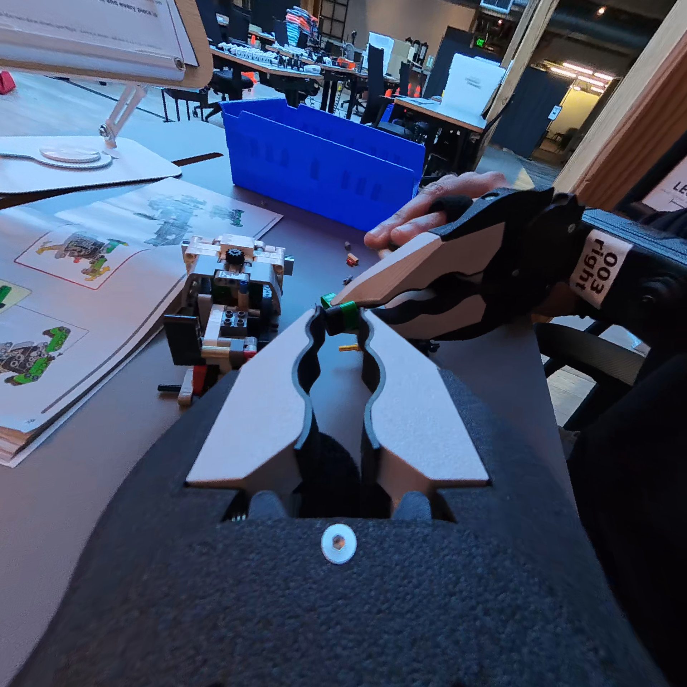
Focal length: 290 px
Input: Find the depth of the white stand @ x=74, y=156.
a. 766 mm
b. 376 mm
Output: b. 376 mm
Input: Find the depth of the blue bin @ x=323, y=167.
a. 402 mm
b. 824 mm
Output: a. 402 mm
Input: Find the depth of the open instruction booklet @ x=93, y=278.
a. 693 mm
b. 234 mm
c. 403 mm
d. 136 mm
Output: b. 234 mm
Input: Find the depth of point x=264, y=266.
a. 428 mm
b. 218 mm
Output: b. 218 mm
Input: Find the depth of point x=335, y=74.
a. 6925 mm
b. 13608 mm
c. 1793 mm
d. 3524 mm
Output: d. 3524 mm
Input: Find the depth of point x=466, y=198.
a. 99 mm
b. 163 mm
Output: b. 163 mm
